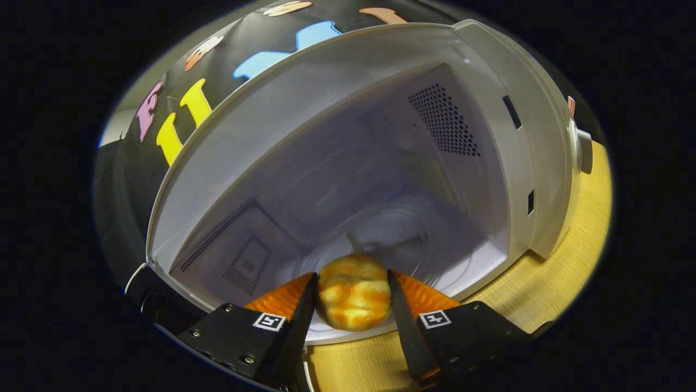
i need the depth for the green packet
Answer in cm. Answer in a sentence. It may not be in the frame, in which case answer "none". none
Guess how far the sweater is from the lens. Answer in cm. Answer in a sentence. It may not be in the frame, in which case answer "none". none
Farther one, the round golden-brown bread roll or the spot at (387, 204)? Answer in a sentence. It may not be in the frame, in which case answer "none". Depth comparison of the round golden-brown bread roll and the spot at (387, 204): the farther is the spot at (387, 204).
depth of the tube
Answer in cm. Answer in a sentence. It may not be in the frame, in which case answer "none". none
